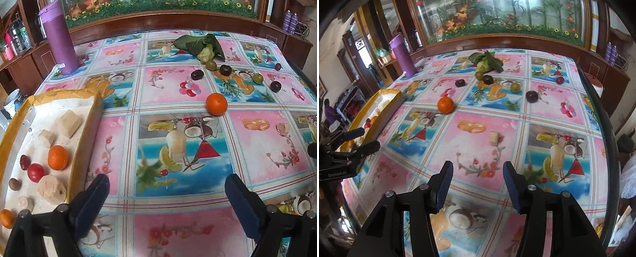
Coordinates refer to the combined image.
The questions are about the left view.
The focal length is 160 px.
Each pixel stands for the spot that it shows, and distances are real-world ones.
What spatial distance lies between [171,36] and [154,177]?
0.419 metres

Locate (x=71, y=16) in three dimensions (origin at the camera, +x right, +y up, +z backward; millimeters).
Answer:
(-729, 920, -888)

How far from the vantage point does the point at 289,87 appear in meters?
0.280

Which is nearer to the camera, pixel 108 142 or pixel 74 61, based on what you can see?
pixel 108 142

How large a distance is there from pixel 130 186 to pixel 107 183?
82mm

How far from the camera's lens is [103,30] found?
3.306 ft

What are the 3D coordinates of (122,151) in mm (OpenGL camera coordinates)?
(-50, -31, -209)

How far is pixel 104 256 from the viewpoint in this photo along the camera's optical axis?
0.123 meters

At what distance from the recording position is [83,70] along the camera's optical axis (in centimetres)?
37.1

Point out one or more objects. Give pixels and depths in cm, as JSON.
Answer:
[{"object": "yellow-rimmed tray", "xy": [85, 150], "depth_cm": 18.5}, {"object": "patterned bench", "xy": [181, 237], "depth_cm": 13.6}]

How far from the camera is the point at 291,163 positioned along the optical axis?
0.169 m

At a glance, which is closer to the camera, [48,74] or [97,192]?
[97,192]

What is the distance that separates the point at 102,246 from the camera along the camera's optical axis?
131mm

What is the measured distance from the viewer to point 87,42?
106.3cm

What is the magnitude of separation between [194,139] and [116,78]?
21.8cm

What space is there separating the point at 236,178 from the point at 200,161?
0.096 metres

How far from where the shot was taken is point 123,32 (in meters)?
1.042

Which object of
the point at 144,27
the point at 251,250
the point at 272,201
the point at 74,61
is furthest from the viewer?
the point at 144,27
